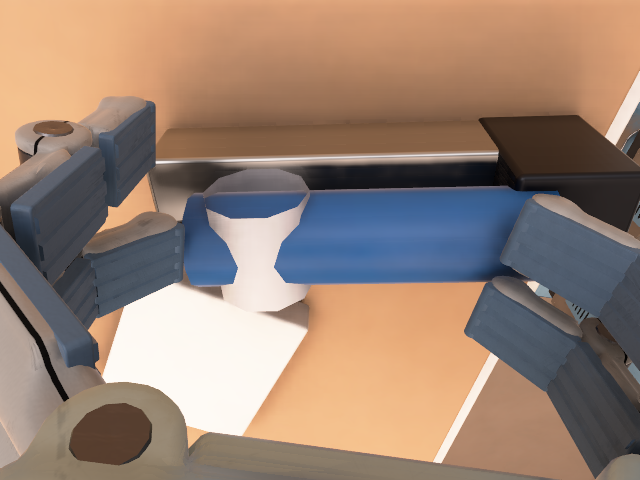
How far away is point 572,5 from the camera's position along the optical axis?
161 mm

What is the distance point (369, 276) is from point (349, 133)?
2.27 inches

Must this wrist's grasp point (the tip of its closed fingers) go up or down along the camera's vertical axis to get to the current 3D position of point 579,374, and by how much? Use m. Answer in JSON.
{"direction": "down", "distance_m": 0.041}

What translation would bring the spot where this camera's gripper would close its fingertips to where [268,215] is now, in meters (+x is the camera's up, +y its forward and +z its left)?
(-0.001, -0.007, 0.023)

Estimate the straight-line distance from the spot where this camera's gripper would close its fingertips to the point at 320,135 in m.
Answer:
0.040

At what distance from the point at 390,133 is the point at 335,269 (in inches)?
2.35

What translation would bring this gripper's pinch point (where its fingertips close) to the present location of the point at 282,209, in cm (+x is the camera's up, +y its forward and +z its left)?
(0.1, -0.6, 1.9)

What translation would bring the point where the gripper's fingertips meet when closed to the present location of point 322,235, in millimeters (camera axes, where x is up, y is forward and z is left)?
(-6, -9, 7)

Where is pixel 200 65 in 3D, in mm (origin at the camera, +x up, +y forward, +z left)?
(62, 174, 43)

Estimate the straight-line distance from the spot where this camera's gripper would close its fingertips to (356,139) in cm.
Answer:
3.5

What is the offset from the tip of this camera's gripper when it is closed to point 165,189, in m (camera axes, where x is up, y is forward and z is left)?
(0.010, 0.020, 0.061)

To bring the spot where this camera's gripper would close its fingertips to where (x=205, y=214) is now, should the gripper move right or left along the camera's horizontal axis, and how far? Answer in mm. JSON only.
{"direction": "left", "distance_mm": 41}

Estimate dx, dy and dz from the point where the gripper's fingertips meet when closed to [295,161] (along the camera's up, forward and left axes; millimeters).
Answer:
(18, 13, 16)

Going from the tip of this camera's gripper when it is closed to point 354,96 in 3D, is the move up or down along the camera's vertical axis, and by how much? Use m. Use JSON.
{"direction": "up", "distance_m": 0.045}

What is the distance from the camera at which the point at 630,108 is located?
230mm

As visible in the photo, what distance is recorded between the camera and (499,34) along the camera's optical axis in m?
0.166

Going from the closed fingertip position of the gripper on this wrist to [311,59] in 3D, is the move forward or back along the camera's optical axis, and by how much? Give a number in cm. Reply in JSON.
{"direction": "forward", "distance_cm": 2.3}

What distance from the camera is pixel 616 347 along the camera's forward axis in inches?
4.85

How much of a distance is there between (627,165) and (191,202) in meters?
0.130

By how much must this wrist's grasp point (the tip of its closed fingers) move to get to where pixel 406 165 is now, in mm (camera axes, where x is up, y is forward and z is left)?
(17, 13, -21)
